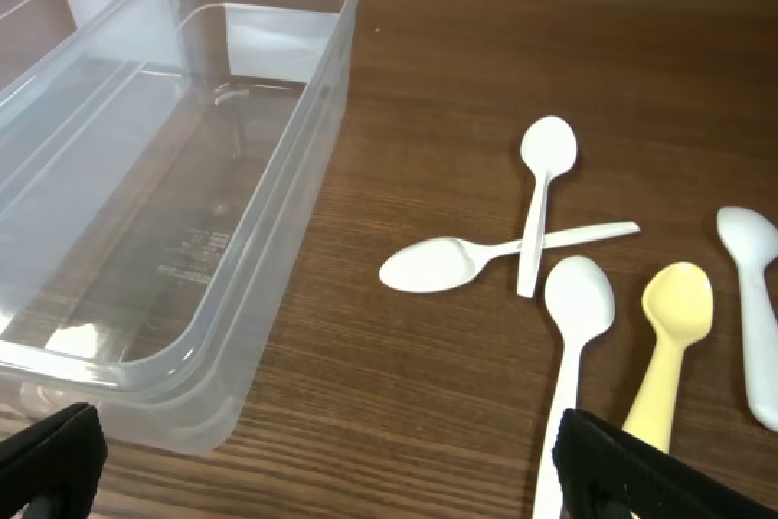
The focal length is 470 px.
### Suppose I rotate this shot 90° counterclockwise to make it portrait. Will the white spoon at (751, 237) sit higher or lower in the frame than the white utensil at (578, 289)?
higher

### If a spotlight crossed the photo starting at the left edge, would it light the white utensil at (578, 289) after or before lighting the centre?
after

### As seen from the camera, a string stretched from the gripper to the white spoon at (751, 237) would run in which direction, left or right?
right

